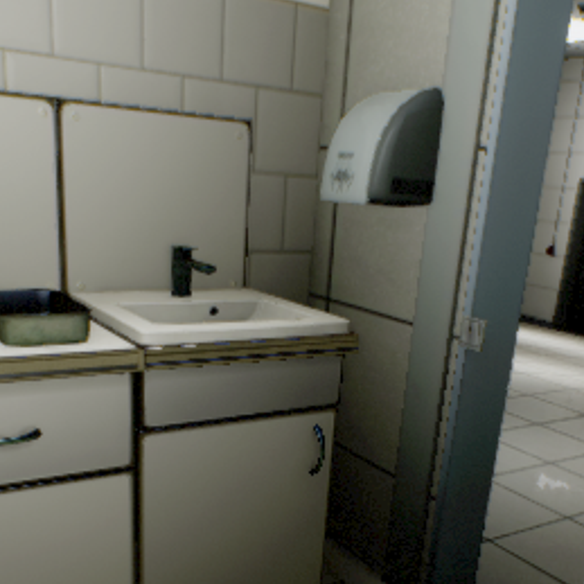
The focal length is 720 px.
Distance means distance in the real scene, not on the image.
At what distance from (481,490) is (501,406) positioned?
0.27 meters

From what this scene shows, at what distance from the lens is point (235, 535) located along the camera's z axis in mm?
1919

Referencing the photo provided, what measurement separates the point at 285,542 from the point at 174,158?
1191 mm

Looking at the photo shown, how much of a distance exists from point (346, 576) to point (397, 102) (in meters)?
1.54

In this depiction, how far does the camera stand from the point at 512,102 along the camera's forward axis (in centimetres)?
193

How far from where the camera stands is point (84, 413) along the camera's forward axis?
5.36 ft

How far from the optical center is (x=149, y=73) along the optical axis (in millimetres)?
2228

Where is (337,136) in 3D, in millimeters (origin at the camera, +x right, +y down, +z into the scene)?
(126, -409, 2141)

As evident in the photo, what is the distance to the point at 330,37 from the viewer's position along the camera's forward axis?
2514 millimetres

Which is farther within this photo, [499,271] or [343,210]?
[343,210]

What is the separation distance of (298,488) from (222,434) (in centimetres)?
32

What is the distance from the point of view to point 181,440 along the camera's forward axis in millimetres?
1789

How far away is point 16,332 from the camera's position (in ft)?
5.05

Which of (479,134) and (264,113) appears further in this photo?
(264,113)

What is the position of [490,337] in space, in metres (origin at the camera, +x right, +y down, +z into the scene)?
(0.56, 0.14, 2.04)

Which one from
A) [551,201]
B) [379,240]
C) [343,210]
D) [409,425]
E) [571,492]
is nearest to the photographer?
[409,425]

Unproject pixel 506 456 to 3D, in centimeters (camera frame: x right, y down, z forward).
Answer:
(117, 91, 382)

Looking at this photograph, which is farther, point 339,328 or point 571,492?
point 571,492

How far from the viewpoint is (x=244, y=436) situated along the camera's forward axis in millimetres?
1888

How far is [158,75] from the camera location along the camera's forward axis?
2243 mm

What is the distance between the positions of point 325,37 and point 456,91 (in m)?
0.67

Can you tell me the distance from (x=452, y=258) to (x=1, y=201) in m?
1.23

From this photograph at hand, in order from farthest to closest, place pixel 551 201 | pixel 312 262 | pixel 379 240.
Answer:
pixel 551 201, pixel 312 262, pixel 379 240
